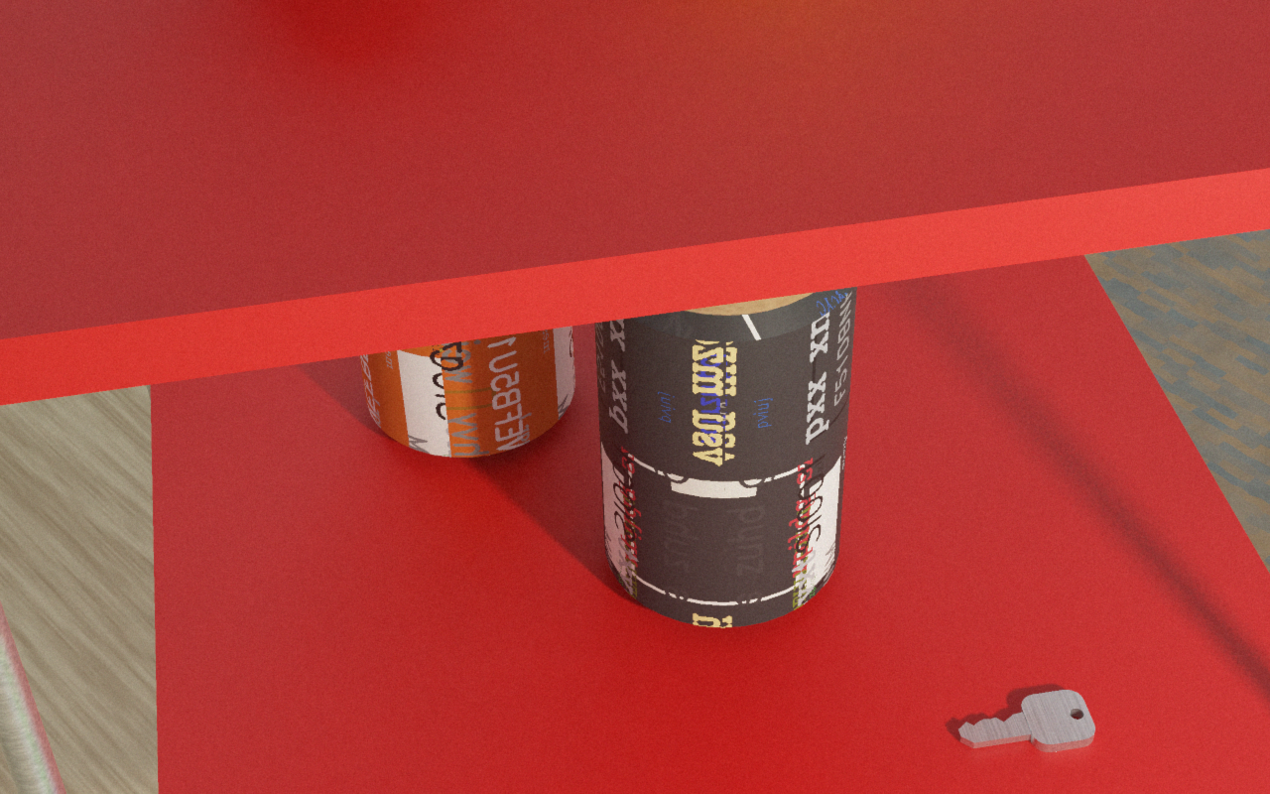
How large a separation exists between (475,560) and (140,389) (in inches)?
20.42

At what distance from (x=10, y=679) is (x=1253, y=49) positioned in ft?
0.857

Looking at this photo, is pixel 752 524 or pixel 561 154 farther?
pixel 752 524

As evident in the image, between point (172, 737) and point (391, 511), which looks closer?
point (172, 737)

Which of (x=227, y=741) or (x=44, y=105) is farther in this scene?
(x=227, y=741)

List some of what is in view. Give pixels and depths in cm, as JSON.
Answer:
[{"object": "key", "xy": [1037, 724], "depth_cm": 57.7}]

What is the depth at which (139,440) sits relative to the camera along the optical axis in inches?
42.14

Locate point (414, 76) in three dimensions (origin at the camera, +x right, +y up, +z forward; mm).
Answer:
(-42, 60, 381)

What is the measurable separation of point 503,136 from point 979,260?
8.8 centimetres

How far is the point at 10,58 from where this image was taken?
38.8cm

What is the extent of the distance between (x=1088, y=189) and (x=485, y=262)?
10.5 cm

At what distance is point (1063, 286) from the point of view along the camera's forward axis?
2.392 ft

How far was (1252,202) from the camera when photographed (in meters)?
0.358

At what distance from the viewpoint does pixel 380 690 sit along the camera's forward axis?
596 millimetres

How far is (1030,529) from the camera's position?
63.9 centimetres

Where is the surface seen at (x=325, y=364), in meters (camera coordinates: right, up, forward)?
(-0.108, 0.011, 0.705)

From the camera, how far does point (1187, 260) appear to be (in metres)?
2.240

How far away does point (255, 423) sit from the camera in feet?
2.243
